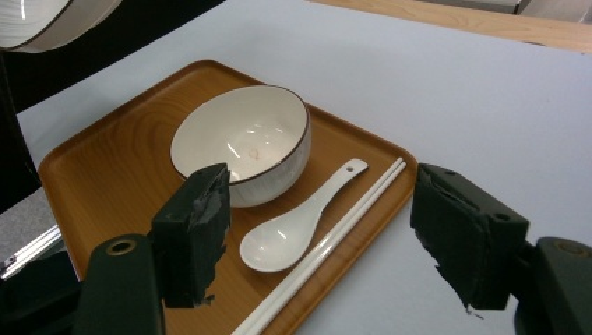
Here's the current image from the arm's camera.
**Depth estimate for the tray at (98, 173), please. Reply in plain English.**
In camera coordinates, the tray at (98, 173) has a depth of 34.9cm.

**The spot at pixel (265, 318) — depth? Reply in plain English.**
The spot at pixel (265, 318) lies at roughly 20.6cm from the camera.

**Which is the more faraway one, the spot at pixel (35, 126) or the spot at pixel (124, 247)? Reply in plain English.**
Looking at the spot at pixel (35, 126) and the spot at pixel (124, 247), the one further back is the spot at pixel (35, 126).

